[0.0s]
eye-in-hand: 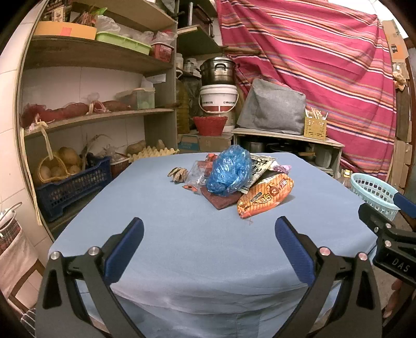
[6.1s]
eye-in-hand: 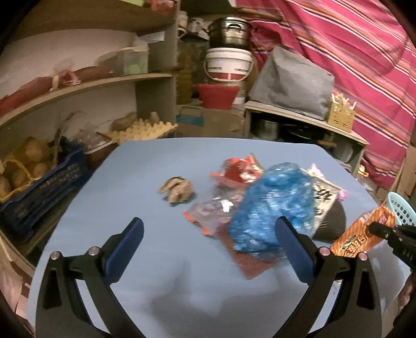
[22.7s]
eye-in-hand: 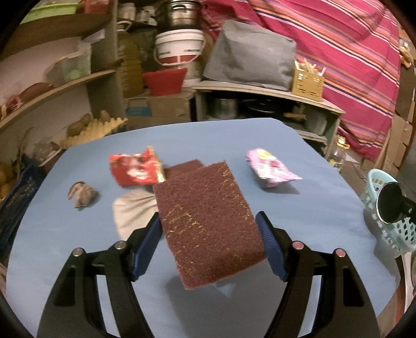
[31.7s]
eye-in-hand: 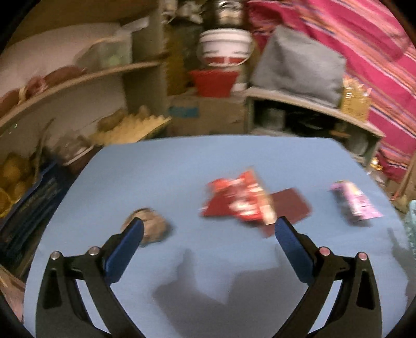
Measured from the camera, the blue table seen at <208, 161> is 30.5 centimeters away.
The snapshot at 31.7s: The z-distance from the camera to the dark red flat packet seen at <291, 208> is 19.8 centimeters.
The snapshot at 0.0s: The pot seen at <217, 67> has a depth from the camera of 100.8 centimeters.
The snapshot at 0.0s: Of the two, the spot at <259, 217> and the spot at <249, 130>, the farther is the spot at <249, 130>.
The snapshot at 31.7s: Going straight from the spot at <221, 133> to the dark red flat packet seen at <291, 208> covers 49.6 centimeters.
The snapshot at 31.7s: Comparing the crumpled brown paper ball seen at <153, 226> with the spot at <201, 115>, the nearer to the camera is the crumpled brown paper ball seen at <153, 226>.
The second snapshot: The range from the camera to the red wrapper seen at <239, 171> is 26.3 centimeters.
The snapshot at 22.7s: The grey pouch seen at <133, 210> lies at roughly 18.2 centimeters from the camera.
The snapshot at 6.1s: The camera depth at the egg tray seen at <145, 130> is 69.3 centimeters.
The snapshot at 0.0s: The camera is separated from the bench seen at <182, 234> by 24.9 centimeters.
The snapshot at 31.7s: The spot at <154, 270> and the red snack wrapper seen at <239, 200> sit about 12.6 centimeters from each other.
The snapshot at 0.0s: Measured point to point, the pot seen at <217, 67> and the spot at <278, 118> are 57.3 centimeters apart.
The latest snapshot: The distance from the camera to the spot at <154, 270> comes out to 14.7 centimeters.
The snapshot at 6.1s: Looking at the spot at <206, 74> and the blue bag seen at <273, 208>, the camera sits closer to the blue bag seen at <273, 208>.
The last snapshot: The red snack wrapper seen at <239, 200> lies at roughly 17.1 centimeters from the camera.
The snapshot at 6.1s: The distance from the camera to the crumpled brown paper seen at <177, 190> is 25.2 centimeters.
